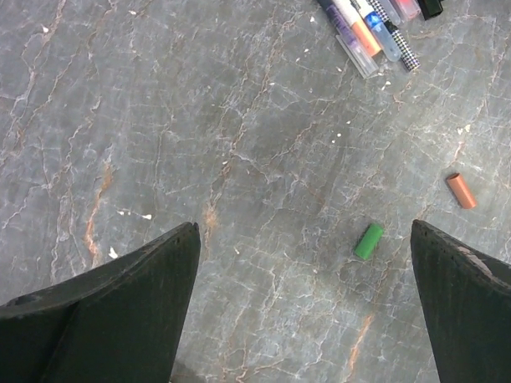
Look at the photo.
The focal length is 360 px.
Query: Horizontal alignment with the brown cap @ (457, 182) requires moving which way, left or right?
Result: right
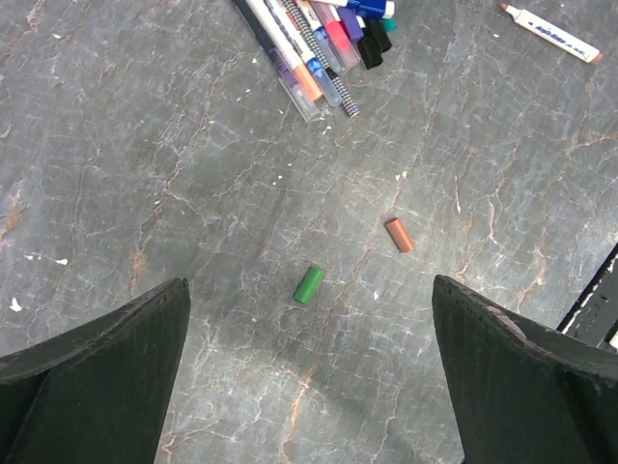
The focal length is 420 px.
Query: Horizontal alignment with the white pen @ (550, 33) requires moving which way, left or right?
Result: right
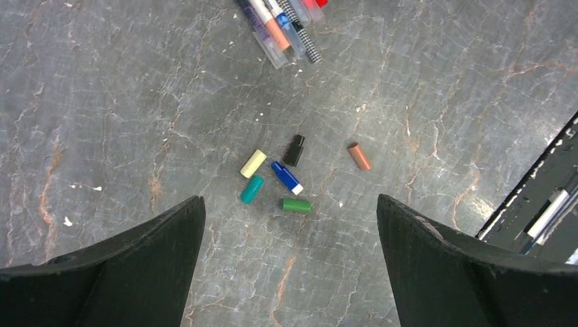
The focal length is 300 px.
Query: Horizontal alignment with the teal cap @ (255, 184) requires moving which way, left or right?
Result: left
